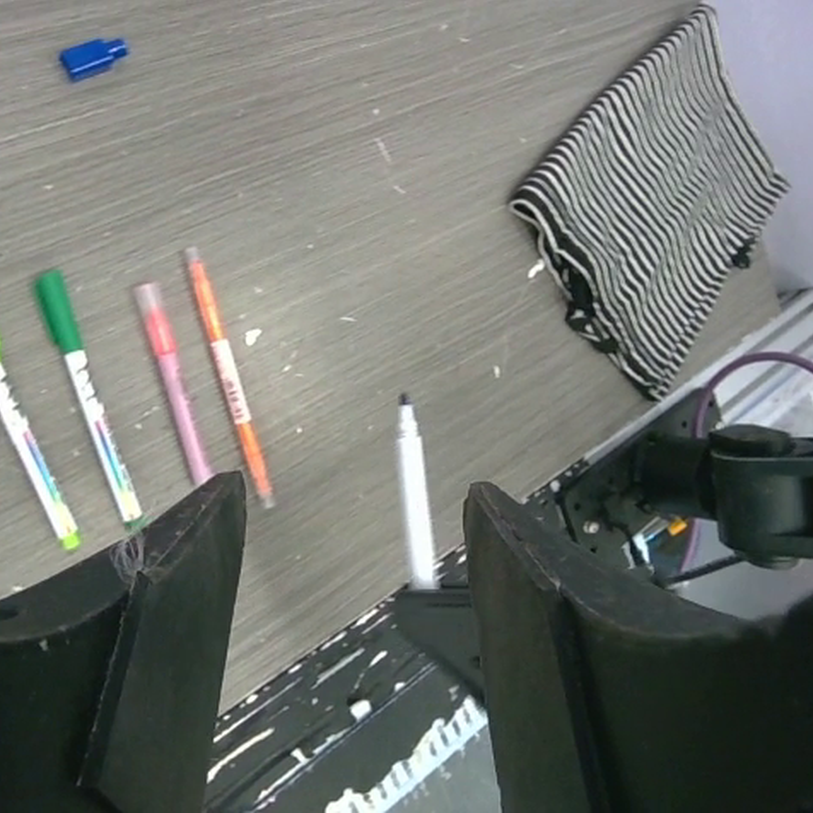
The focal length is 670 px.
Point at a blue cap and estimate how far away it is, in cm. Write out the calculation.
Location: (93, 57)
Edge pixels: (65, 67), (127, 45)
Size in pixels = sqrt((127 - 65)**2 + (67 - 45)**2) = 66 px
Actual size ~ 3.5 cm
Distance = focal length * actual size / size in pixels = 670 * 3.5 / 66 = 35.5 cm
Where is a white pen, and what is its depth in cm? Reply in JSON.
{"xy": [412, 458], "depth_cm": 24.9}
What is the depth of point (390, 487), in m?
0.440
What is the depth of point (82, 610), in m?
0.073
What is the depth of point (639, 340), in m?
0.542
